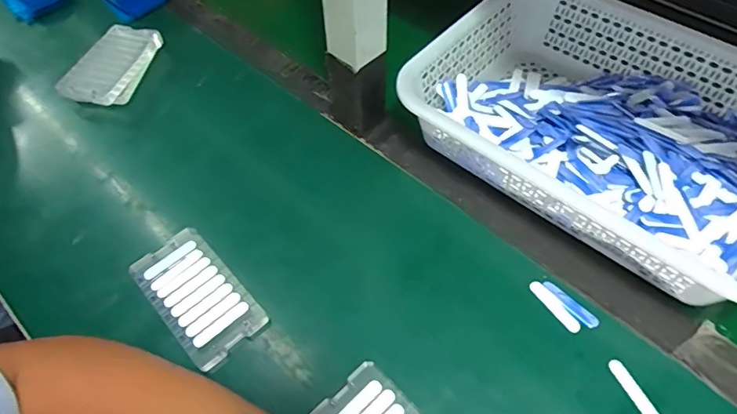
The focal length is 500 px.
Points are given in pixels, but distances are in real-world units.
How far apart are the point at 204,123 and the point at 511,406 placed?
0.420 m

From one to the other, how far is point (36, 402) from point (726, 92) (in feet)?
2.079

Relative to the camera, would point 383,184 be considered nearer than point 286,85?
Yes

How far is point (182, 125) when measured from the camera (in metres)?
0.567

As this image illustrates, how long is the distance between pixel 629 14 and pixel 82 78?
606 mm

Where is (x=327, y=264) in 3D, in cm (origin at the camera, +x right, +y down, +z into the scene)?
(-3.8, 5.3, 46.6)

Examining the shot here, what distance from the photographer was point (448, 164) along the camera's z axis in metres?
0.520

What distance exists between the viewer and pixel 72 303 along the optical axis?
445 millimetres

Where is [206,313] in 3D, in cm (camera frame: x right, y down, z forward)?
(-13.6, 8.9, 42.3)

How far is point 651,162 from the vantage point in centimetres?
46.0

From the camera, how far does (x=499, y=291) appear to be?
1.433 ft

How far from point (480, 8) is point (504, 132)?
13.8cm

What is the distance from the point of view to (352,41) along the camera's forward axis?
0.441 metres

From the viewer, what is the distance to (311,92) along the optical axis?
58.1 cm

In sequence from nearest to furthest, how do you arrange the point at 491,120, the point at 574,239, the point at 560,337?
the point at 560,337 < the point at 574,239 < the point at 491,120

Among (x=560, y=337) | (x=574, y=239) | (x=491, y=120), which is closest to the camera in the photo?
(x=560, y=337)

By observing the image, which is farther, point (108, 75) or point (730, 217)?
point (108, 75)

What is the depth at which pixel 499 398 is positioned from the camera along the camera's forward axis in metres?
0.390

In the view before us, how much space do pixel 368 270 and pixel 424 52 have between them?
0.221m

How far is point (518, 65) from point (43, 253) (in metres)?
0.549

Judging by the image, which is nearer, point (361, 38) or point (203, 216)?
point (361, 38)

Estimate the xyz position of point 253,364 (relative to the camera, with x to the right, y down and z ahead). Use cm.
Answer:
(-9.2, 12.6, 40.6)

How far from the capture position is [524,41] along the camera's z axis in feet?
1.974
